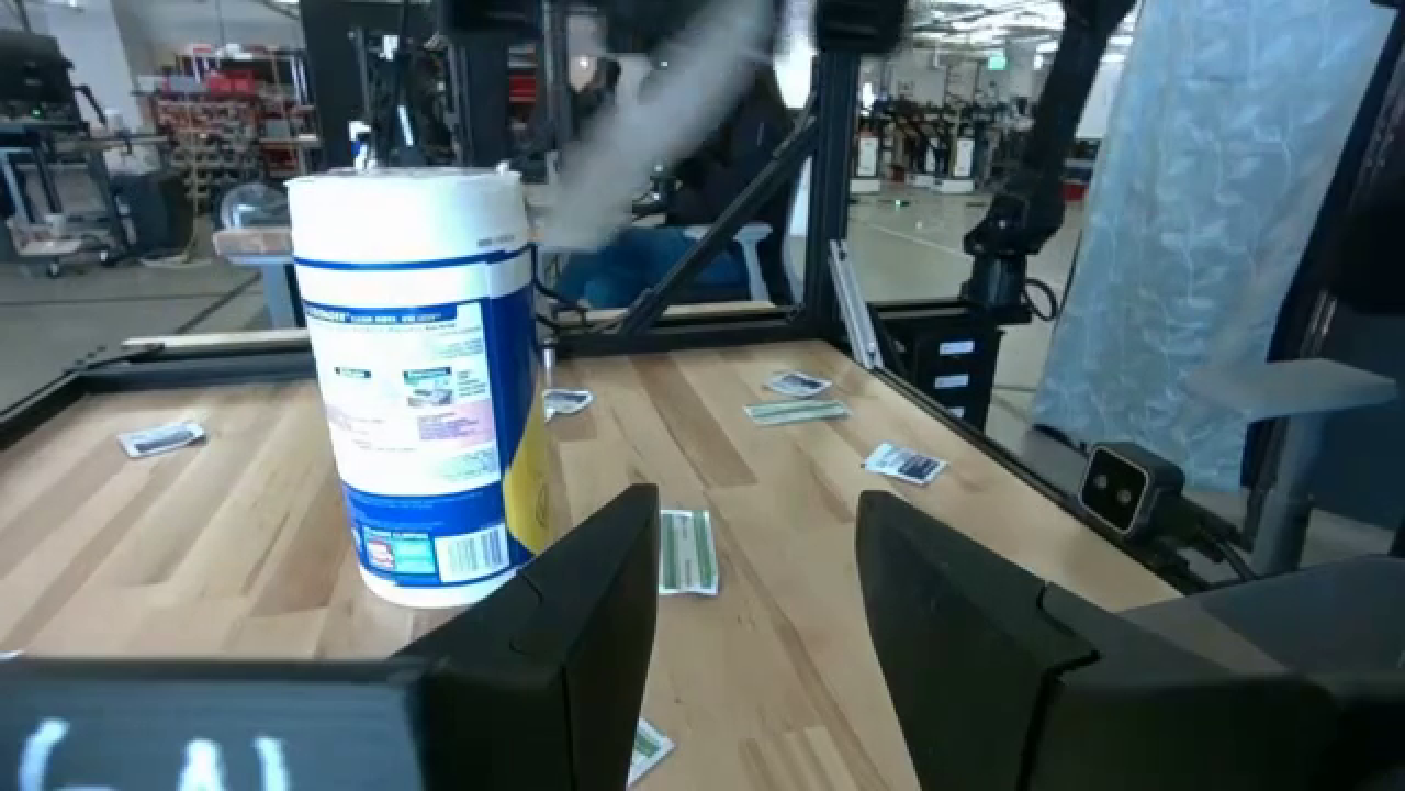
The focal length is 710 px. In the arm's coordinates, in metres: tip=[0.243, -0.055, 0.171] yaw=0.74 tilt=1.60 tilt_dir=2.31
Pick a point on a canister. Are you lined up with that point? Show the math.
Canister: pixel (422, 374)
Going straight down, the gripper lands: below the picture
Gap right in the picture ≈ -0.145 m
Gap up in the picture ≈ 0.219 m
Picture right, in the arm's axes = (cos(yaw), sin(yaw)) = (cos(0.74), sin(0.74)) = (0.738, 0.674)
Picture up, in the arm's axes = (-sin(yaw), cos(yaw)) = (-0.674, 0.738)
Move = gap right × picture right + gap up × picture up = -0.145 × (0.738, 0.674) + 0.219 × (-0.674, 0.738) = (-0.255, 0.064) m
Target = tip + move = (0.243, -0.055) + (-0.255, 0.064) = (-0.012, 0.009) m
Length of the move = √((-0.255)² + 0.064²) = 0.263 m
Lined up (within 0.02 m)? 0.263 ≥ 0.02, so no
